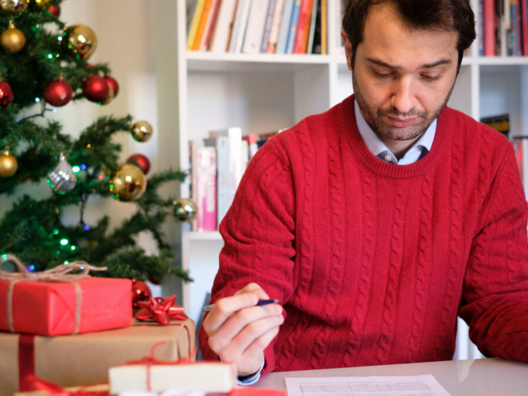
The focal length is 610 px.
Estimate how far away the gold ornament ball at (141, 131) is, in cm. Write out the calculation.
Opposite edges: (130, 131), (153, 131)
True span ≈ 6.1 cm
Span in the image = 153 - 130 = 23 px
Depth = focal length × true span / span in the image = 610 × 6.1 / 23 = 161.8 cm
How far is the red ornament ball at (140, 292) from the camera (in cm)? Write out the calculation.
Opposite edges: (136, 279), (136, 307)
True span ≈ 6.5 cm
Span in the image = 307 - 279 = 28 px
Depth = focal length × true span / span in the image = 610 × 6.5 / 28 = 141.6 cm
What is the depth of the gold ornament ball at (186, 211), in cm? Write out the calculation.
Opposite edges: (173, 210), (197, 210)
True span ≈ 6.6 cm
Span in the image = 197 - 173 = 24 px
Depth = focal length × true span / span in the image = 610 × 6.6 / 24 = 167.8 cm
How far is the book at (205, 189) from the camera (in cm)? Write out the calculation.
Opposite edges: (204, 146), (204, 231)
True span ≈ 24.9 cm
Span in the image = 231 - 146 = 85 px
Depth = focal length × true span / span in the image = 610 × 24.9 / 85 = 178.7 cm
